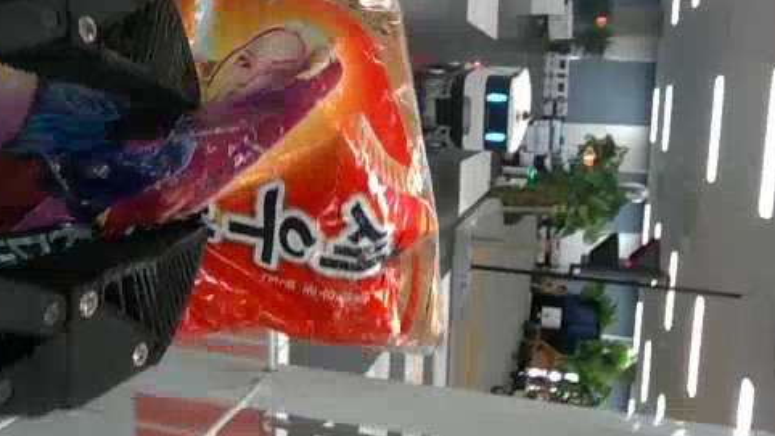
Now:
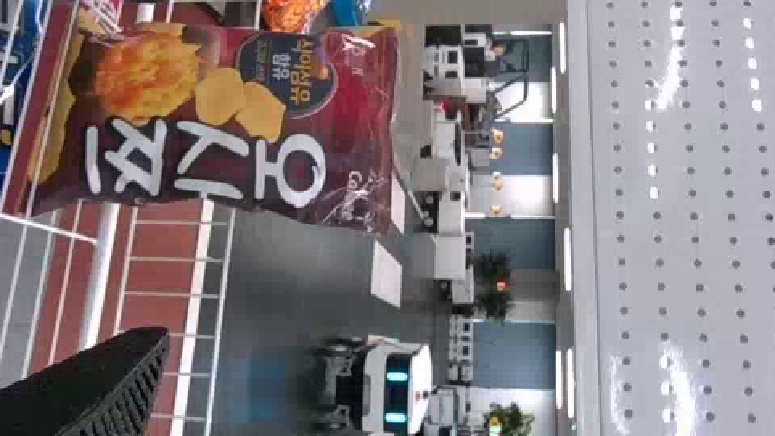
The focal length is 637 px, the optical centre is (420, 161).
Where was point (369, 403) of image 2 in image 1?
[468, 123]
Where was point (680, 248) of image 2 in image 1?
out of view
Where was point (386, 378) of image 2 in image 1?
[486, 100]
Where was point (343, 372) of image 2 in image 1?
[442, 94]
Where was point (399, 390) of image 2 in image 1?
[499, 110]
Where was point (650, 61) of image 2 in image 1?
out of view
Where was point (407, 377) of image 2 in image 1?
[507, 98]
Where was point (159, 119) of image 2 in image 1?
out of view
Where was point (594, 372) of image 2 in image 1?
out of view
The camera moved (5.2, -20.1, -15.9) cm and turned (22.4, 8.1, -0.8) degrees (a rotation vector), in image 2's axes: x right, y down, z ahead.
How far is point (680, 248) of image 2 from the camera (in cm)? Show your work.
In image 1: out of view, so can't triangulate
Depth by eye: about 42.3 cm
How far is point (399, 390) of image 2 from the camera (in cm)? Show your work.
In image 1: (499, 110)
Lens distortion: small
Corrected for the turn = (499, 110) rotated by (-22.4, -8.1, 0.8) degrees = (408, 366)
Shift in y = 366 - 390 = -24 px
Pixels from centre = 366 - 161 = 205 px
Depth = (focal length * move down - pixels from centre * move ahead) / shift = (637 * (-20.1) - 205 * (-15.9)) / (-24) = (-12803.7 - (-3259.5)) / (-24) = -9544.2 / (-24) = 397.7 cm
